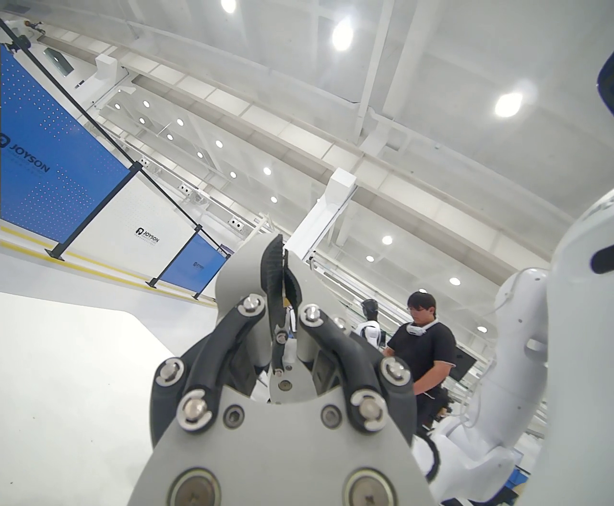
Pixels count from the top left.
ok so the point at column 492, row 273 and the point at column 495, row 85, which one is further away from the camera in this shot the point at column 492, row 273
How far off is the point at column 140, row 207 from whoever took this picture in m? 2.48 meters
Does the gap between the lens and the point at column 489, row 209 exceed 4 meters? yes
